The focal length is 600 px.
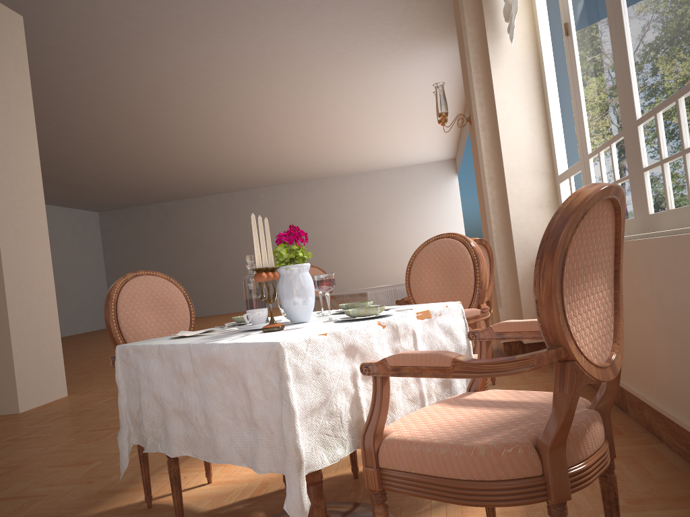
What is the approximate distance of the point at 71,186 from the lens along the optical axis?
15738 mm

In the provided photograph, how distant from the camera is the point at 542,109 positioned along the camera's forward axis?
14.3 feet

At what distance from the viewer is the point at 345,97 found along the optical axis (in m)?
10.9

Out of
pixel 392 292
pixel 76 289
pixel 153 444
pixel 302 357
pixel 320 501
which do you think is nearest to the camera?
pixel 302 357

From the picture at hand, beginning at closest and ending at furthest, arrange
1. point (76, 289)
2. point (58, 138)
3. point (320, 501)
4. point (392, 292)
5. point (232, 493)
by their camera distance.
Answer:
point (320, 501) < point (232, 493) < point (392, 292) < point (58, 138) < point (76, 289)

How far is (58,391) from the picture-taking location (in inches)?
216

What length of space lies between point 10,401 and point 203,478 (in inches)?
126

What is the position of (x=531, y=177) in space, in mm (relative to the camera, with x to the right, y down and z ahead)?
(1372, -649, 4386)

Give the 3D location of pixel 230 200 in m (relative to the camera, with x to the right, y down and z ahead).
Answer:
(-3.81, -2.19, 19.93)

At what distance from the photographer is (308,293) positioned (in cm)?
178

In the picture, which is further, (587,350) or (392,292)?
(392,292)

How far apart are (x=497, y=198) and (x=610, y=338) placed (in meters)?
3.40

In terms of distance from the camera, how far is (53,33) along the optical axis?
6919 mm

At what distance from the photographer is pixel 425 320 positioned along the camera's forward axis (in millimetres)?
1743

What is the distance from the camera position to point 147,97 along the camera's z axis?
9509mm

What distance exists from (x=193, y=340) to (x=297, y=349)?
1.45 ft

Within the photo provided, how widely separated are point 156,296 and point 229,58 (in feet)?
21.7

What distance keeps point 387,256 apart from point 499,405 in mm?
17690

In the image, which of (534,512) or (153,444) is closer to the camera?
(153,444)

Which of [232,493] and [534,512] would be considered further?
[232,493]

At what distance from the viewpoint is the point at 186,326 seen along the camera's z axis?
255 centimetres

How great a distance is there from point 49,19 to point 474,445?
7105mm

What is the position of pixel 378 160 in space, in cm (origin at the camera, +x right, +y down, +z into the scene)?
(98, -308, 1750)
